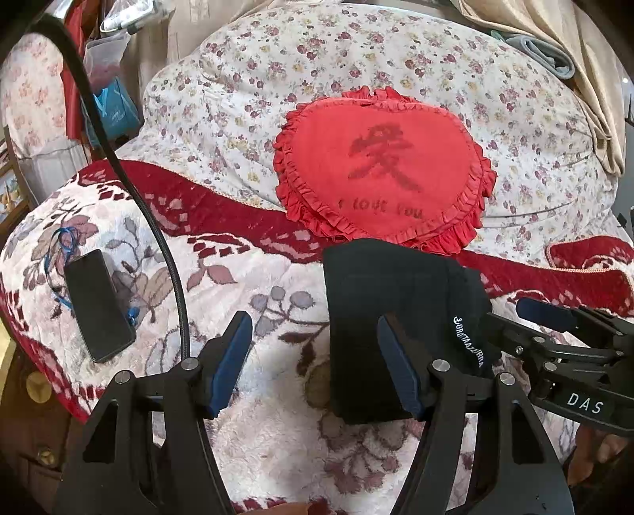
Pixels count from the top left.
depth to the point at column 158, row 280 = 30.6 cm
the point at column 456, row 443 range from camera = 4.1 cm
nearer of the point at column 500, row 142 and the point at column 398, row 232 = the point at column 398, row 232
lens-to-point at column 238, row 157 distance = 50.1 cm
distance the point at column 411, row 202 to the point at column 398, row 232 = 5.2 cm
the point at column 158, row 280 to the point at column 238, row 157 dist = 33.2 cm
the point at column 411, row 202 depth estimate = 35.4 cm
